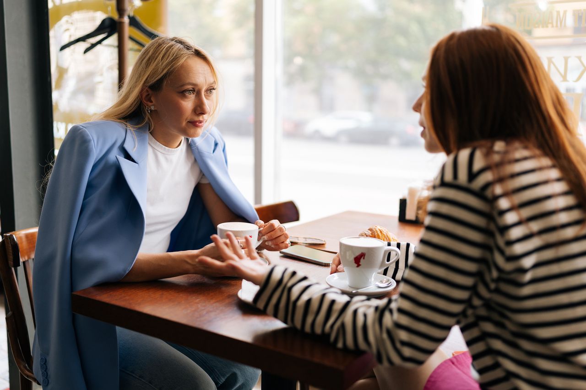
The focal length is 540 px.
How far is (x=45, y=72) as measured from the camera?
7.39 feet

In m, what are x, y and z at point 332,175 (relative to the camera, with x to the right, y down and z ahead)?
(0.30, -0.14, 4.01)

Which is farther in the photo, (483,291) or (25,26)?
(25,26)

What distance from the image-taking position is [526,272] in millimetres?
756

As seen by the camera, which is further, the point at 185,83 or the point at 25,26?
the point at 25,26

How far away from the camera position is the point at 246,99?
404cm

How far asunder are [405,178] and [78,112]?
6.72ft

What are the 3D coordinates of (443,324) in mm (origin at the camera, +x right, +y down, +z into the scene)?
(218, 187, 776)

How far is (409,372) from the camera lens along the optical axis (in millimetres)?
1111

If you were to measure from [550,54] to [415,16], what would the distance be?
1162mm

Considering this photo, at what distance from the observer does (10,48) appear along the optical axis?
2.10 m

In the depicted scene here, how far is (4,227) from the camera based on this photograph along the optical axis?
2.21 meters

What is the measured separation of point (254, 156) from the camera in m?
2.82

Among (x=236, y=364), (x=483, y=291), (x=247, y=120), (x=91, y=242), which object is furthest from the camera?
(x=247, y=120)

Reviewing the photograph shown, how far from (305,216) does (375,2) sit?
4.75 ft

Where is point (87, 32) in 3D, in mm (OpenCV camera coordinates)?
(-964, -763, 2525)

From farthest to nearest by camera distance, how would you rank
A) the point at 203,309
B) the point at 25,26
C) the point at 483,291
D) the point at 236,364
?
the point at 25,26 → the point at 236,364 → the point at 203,309 → the point at 483,291

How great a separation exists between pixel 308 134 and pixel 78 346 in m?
2.90

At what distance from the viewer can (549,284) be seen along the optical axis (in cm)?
77

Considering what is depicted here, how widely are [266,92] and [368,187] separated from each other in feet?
4.25

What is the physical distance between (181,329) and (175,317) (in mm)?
32

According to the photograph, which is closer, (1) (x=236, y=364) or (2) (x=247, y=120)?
(1) (x=236, y=364)

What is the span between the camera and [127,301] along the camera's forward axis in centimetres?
106
